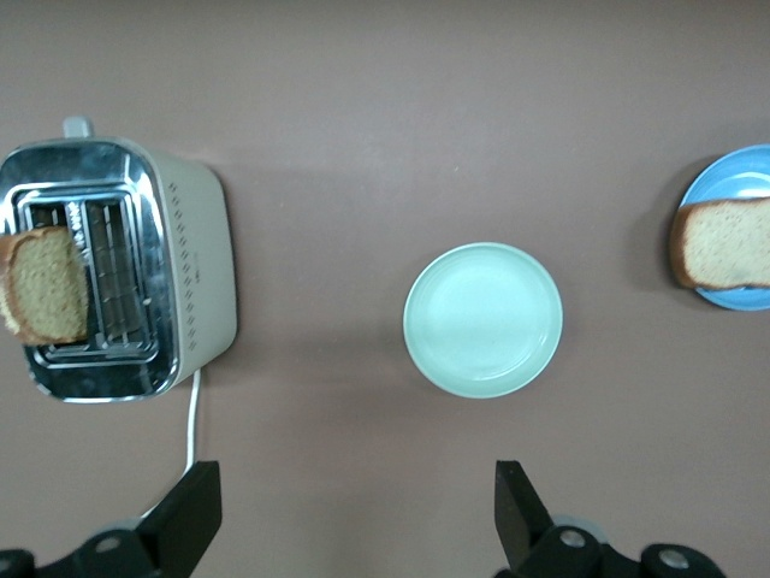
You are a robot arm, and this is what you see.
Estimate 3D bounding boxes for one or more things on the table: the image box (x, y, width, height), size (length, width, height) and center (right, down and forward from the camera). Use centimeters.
- mint green plate: [403, 243, 160, 156]; [19.6, 19.5, 1.6]; [12.5, 4.1, 60.1] cm

